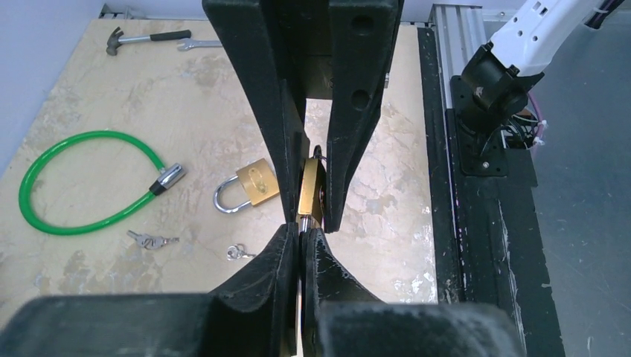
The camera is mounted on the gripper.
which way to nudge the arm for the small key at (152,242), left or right That's left.
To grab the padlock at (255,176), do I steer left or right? Going by the photo, left.
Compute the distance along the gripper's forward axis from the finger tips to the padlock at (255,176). 25.4 centimetres forward.
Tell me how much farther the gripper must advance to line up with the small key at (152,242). 16.6 centimetres ahead.
